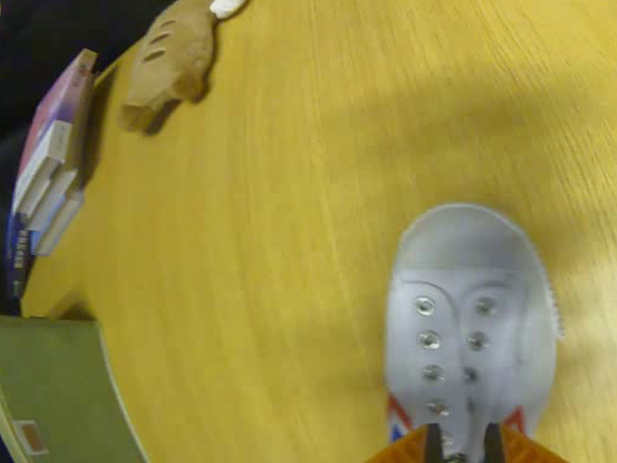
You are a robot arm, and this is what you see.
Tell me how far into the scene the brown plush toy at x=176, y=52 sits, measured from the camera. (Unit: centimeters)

36.4cm

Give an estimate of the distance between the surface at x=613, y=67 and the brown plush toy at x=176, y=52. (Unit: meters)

0.394m

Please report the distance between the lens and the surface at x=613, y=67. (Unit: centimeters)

17.5cm

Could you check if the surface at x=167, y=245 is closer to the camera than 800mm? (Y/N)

Y

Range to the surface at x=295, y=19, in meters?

0.355m

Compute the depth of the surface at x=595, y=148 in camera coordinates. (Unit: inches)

6.9in

